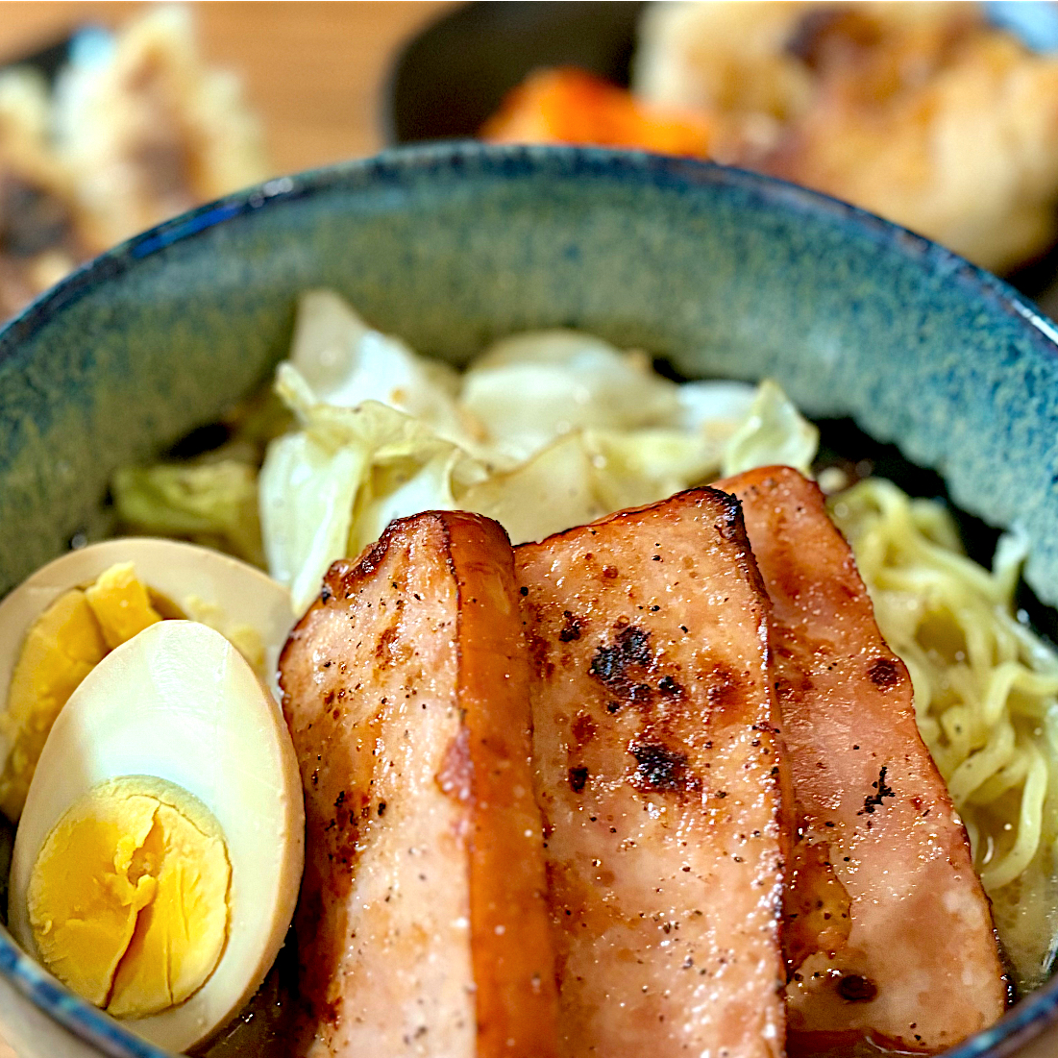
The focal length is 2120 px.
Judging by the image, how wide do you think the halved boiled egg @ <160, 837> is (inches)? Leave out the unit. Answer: 1.4
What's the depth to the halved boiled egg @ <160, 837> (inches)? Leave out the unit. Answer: 10.6
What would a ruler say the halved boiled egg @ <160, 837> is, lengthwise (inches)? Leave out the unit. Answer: 2.1
